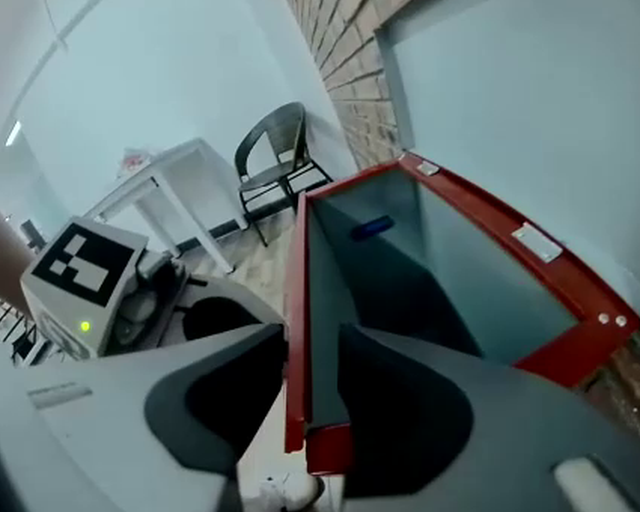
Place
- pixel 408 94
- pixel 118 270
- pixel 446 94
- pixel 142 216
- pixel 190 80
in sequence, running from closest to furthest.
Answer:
pixel 118 270, pixel 446 94, pixel 408 94, pixel 190 80, pixel 142 216

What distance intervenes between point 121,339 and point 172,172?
1.73 metres

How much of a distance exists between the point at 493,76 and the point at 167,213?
6.846 feet

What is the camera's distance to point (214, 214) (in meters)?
1.66

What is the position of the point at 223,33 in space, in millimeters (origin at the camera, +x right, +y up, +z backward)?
(-577, 1284, -882)

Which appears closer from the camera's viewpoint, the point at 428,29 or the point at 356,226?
the point at 428,29

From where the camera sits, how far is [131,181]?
0.92m

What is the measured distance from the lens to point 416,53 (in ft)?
0.67

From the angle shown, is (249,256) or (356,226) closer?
(356,226)

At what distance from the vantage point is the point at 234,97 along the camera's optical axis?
113.3 centimetres

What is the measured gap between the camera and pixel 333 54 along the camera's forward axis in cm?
55.8

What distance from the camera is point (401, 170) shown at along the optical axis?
325 millimetres

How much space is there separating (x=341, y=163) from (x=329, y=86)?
52.5cm

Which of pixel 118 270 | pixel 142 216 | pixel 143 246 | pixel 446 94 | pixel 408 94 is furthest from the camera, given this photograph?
pixel 142 216

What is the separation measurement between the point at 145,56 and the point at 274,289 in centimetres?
170.8

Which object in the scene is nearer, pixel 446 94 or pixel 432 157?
pixel 446 94

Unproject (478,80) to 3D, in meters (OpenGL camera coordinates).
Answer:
(0.150, 0.156, -0.146)

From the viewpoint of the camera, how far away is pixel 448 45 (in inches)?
5.92

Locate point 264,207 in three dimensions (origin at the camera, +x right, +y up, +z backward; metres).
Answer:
(-0.435, 0.375, -1.696)

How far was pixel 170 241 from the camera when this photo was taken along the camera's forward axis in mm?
1796

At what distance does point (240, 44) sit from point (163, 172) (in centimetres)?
88.2

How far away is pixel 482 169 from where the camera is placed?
0.693 feet

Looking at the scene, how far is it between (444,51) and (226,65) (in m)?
1.43
